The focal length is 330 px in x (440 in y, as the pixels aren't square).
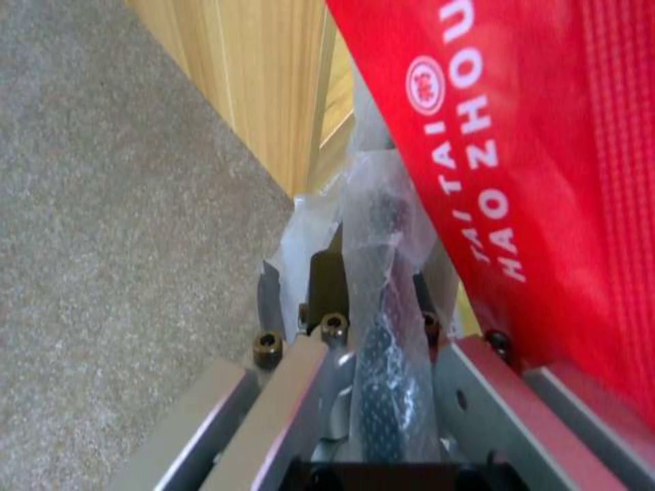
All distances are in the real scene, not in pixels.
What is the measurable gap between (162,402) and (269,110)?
236 millimetres

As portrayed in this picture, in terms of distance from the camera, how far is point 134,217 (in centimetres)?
36.8

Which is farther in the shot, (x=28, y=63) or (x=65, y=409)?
(x=28, y=63)

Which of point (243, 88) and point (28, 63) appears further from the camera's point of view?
point (28, 63)

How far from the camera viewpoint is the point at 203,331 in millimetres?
344

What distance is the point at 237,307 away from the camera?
35.6cm

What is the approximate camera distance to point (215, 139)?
0.41 m

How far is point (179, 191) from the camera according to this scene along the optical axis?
38.5 centimetres

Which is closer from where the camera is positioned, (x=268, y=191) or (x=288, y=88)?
(x=288, y=88)

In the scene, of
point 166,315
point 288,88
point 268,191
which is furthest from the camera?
point 268,191

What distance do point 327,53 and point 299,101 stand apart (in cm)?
4.8

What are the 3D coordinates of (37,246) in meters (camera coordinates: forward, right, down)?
(0.345, -0.301, -0.001)

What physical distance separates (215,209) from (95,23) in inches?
10.53

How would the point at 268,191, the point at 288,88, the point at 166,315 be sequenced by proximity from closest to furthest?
the point at 288,88 → the point at 166,315 → the point at 268,191

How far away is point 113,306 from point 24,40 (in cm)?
30.1

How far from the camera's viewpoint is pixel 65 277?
34.0 centimetres

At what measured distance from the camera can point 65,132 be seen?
38.7 centimetres

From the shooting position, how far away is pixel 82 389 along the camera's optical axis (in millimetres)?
312

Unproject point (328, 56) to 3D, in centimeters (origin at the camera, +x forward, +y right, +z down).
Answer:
(25.1, 0.1, -10.8)

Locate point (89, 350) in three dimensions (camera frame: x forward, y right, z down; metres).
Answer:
(0.323, -0.231, 0.075)

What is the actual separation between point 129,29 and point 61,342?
12.35 inches

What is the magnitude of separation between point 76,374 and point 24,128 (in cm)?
23.2

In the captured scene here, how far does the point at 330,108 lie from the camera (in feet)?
1.10
